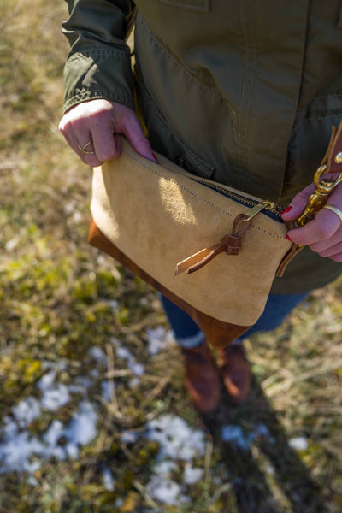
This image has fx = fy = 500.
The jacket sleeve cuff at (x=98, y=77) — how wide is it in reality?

About 0.100m.

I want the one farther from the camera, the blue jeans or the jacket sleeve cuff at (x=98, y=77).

The blue jeans sits farther back.

